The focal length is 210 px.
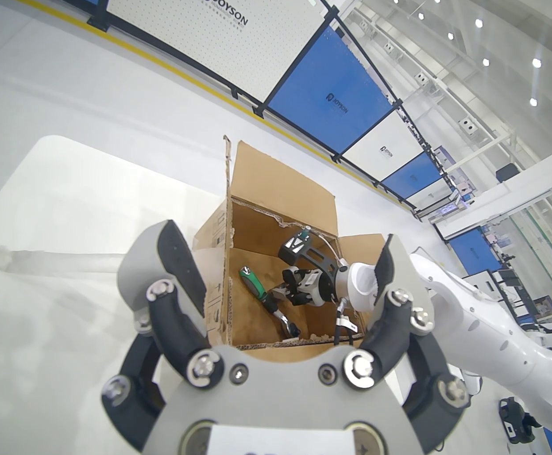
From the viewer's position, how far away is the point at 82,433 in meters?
0.233

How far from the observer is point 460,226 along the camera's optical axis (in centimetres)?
545.1

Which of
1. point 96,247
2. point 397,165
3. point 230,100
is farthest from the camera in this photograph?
point 397,165

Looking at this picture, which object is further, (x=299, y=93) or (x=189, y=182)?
(x=299, y=93)

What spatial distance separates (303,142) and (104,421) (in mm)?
2994

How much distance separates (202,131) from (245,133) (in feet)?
1.605

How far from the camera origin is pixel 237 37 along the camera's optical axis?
1.760 meters

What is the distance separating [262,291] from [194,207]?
0.251 metres

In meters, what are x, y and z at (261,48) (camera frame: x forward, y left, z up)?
(1.863, 0.135, 1.637)

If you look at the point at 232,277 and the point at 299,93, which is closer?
the point at 232,277

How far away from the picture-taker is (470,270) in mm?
5267

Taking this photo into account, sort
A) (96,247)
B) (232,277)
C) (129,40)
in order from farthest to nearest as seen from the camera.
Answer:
1. (129,40)
2. (232,277)
3. (96,247)

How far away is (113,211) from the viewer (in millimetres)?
385

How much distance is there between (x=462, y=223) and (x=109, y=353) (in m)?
7.431

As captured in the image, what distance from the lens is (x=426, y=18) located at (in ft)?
15.065

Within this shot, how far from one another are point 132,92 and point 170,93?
1.036ft

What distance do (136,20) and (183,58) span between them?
416 millimetres

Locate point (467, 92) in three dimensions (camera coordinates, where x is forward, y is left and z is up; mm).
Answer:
(5090, -5177, 3683)

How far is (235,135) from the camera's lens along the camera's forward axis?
190.7 centimetres

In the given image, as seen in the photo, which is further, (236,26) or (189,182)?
(236,26)

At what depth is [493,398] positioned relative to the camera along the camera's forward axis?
2.826 meters

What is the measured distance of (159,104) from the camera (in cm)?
149.7

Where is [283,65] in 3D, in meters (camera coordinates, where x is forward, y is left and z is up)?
(2.016, -0.069, 1.600)
